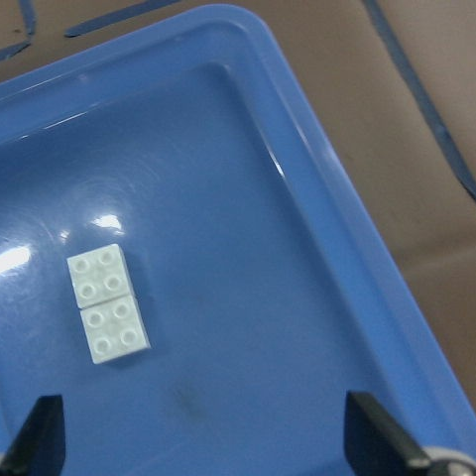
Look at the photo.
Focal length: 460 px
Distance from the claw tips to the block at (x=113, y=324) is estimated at 4.5 inches.
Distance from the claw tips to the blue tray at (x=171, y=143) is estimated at 7.7 inches.
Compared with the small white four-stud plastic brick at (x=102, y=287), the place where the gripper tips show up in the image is lower.
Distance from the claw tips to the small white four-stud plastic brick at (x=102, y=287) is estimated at 4.9 inches.
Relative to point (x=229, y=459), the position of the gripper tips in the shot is higher.
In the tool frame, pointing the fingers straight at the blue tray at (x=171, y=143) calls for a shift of 0.4 inches left and 4.3 inches up.
